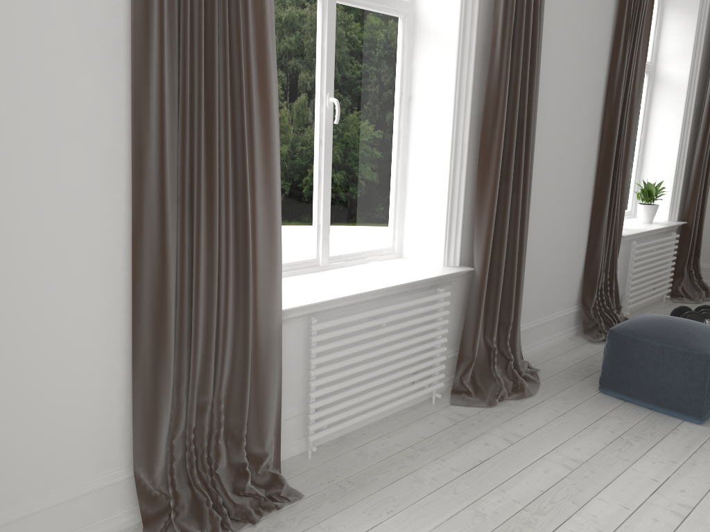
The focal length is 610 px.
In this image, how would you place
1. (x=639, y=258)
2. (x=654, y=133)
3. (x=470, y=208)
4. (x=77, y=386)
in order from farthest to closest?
(x=654, y=133) > (x=639, y=258) > (x=470, y=208) > (x=77, y=386)

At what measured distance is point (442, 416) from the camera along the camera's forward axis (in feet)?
9.82

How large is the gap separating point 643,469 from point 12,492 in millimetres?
2361

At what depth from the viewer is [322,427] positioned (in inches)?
100

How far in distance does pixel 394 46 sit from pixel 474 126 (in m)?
0.57

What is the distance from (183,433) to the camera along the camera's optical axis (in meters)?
2.11

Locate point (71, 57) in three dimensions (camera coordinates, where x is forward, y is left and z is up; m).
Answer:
(1.72, 0.79, 0.58)

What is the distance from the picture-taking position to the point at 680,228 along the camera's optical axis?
18.0ft

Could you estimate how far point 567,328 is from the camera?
423 cm

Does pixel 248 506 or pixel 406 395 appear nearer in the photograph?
pixel 248 506

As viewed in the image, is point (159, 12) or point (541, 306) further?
point (541, 306)

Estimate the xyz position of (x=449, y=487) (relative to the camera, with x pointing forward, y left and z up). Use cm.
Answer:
(239, -37, -86)

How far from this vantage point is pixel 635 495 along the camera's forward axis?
2386 millimetres

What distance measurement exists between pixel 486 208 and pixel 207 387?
1.67 m

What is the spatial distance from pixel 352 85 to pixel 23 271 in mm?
1758

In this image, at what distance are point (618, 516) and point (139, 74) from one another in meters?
2.22

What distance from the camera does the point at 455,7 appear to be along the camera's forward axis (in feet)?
9.57

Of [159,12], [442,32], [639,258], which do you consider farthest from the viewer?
[639,258]

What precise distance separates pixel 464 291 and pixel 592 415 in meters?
0.88

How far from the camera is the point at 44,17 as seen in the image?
5.43 feet

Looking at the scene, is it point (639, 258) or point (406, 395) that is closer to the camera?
point (406, 395)

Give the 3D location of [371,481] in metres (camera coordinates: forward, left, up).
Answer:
(2.42, -0.06, -0.85)

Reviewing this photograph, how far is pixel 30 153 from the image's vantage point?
169 cm
